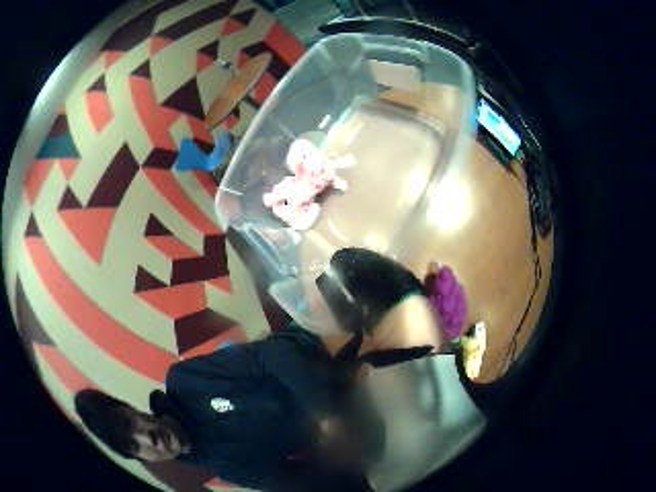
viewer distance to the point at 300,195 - 30.0 cm
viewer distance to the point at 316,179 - 29.3 cm
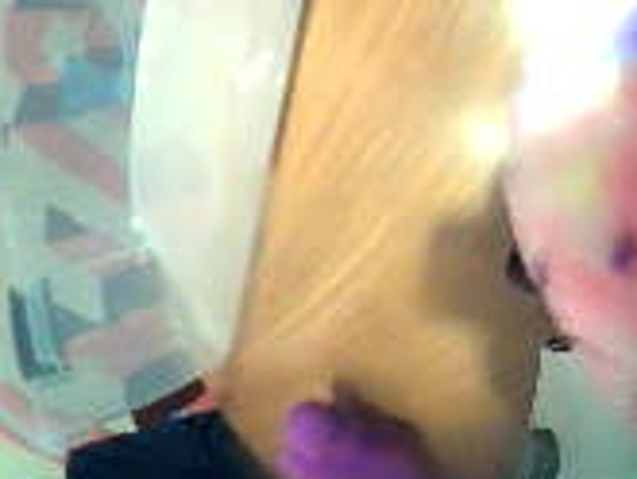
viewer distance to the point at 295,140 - 14.4 cm
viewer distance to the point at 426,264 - 11.7 cm
